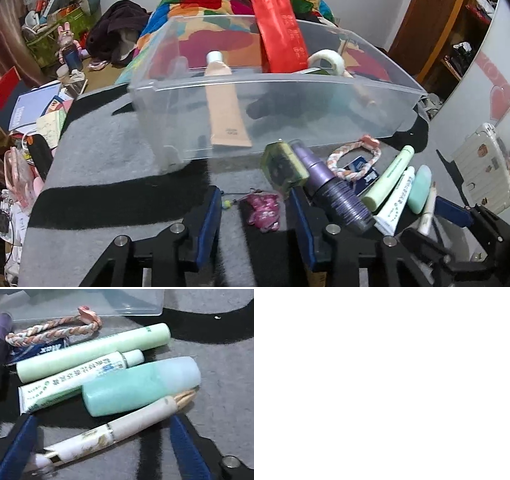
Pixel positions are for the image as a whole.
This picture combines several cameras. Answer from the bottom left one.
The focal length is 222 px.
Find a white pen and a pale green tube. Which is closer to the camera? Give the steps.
White pen: at (107, 435), depth ≈ 10.6 cm
Pale green tube: at (93, 353), depth ≈ 14.1 cm
Compare the depths: 10.6 < 14.1
Closer to the camera: white pen
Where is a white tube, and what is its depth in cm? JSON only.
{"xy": [79, 378], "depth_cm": 12.9}
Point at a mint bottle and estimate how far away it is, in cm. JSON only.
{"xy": [139, 383], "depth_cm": 12.1}
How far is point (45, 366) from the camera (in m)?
0.140
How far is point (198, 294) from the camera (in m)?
0.194
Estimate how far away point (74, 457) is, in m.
0.104
